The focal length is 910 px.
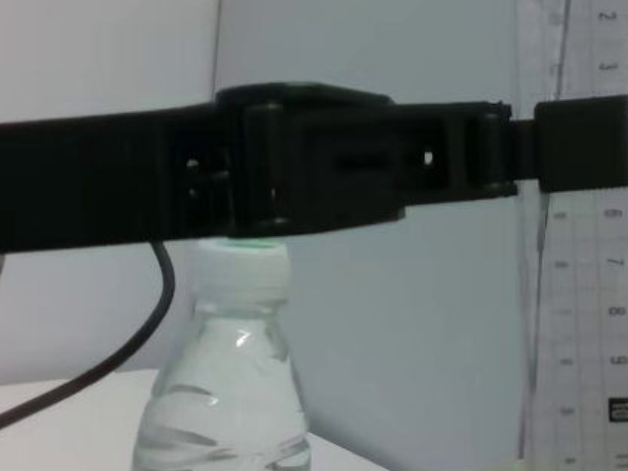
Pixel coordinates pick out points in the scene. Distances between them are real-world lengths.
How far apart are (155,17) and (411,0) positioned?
27.2cm

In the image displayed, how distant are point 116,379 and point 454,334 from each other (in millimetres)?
329

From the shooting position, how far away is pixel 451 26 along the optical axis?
22.96 inches

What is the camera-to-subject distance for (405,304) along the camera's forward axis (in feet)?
2.052

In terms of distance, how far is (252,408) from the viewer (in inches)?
11.97

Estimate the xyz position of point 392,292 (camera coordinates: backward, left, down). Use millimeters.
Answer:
(-637, -55, 40)

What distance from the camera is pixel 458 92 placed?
579 millimetres

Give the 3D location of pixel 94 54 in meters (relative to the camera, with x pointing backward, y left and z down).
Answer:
(-0.766, 0.180, -0.149)

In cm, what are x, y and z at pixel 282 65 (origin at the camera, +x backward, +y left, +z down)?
(-74.6, 2.6, -14.0)

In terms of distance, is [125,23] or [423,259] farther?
[125,23]

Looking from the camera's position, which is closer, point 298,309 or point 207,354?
point 207,354

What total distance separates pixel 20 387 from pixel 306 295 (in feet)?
0.761

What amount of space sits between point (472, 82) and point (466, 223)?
0.090 metres

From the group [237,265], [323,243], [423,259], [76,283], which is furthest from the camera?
[76,283]

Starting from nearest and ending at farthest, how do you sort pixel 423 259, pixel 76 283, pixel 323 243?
1. pixel 423 259
2. pixel 323 243
3. pixel 76 283

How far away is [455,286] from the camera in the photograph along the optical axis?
0.586 metres

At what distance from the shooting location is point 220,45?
0.830 meters

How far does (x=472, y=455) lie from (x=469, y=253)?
0.126 metres

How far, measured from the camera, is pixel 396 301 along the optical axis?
2.077 feet

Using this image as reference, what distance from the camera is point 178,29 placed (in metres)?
0.812

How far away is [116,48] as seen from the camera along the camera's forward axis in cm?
77.8

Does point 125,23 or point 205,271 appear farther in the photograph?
point 125,23

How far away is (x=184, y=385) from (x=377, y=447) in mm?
372
